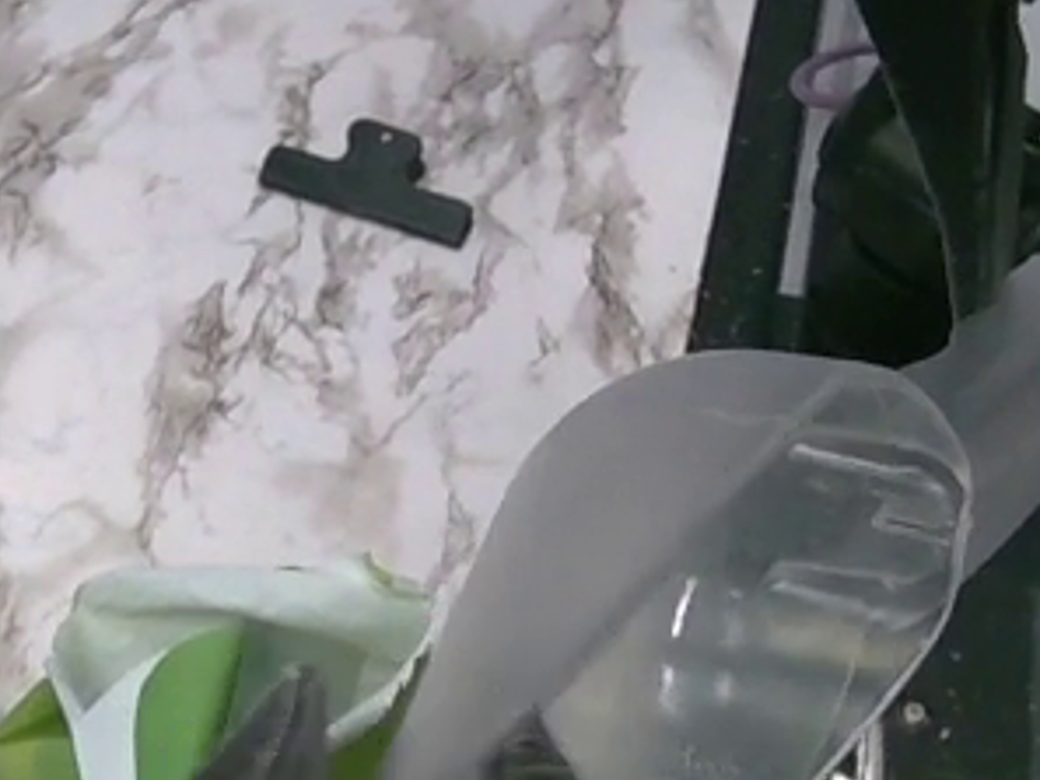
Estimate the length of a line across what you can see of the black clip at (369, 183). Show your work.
True span ≈ 4.2 cm
Opposite edges: (360, 215), (387, 128)
Span in pixels = √((387 − 360)² + (215 − 128)²) = 91 px
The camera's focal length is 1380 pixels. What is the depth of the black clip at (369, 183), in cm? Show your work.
Depth = focal length × true span / span in pixels = 1380 × 4.2 / 91 = 63.7 cm
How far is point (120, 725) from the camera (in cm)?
22.1
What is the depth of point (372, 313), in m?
0.607
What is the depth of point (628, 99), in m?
0.675
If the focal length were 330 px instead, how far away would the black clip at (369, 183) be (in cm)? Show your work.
Depth = focal length × true span / span in pixels = 330 × 4.2 / 91 = 15.2 cm
